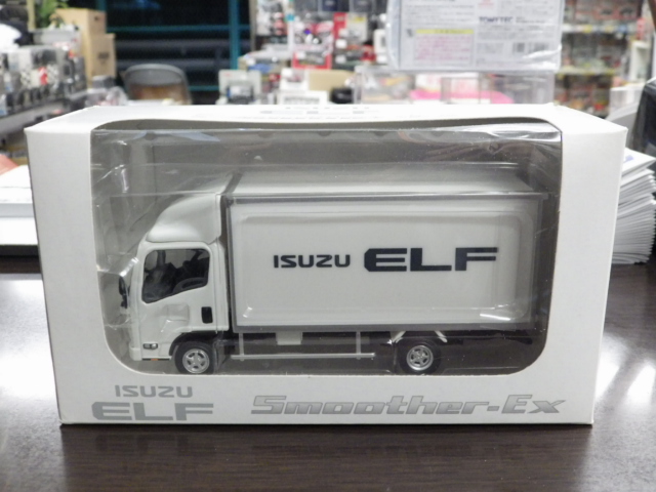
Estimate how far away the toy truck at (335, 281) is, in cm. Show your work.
Opposite edges: (131, 276), (534, 260)
True size ~ 16.5 cm
Apparent size = sqrt((534 - 131)**2 + (276 - 260)**2) = 403 px
Focal length ~ 780 px
Distance = focal length * true size / apparent size = 780 * 16.5 / 403 = 31.9 cm
